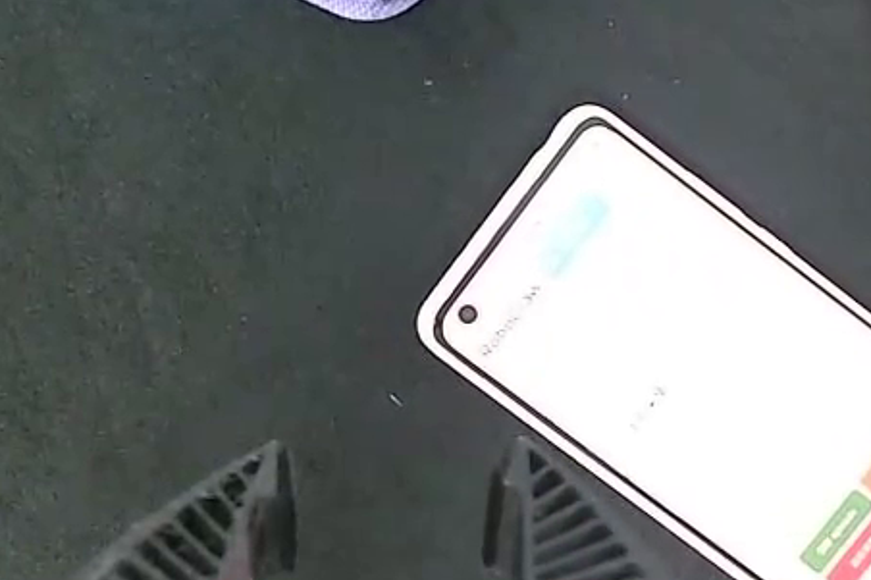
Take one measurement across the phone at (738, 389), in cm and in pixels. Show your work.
Real size ~ 7.9 cm
Edges: (647, 512), (824, 276)
Size in the image = sqrt((824 - 647)**2 + (512 - 276)**2) = 295 px
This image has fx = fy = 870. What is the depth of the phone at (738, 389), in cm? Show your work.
Depth = focal length * real size / size in the image = 870 * 7.9 / 295 = 23.3 cm
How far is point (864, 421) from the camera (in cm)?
23.6
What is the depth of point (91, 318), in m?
0.24
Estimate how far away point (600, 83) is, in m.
0.23
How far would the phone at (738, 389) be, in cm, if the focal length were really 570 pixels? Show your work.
Depth = focal length * real size / size in the image = 570 * 7.9 / 295 = 15.3 cm
